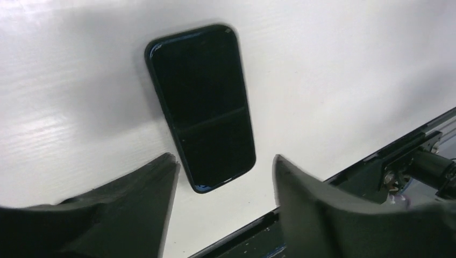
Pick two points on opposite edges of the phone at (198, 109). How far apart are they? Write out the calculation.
Actual size: about 7.6 cm
Edges: (166, 121), (245, 94)
Size in pixels = sqrt((245 - 166)^2 + (121 - 94)^2) = 83 px
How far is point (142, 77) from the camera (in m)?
0.18
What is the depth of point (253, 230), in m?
0.33
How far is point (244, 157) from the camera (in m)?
0.25
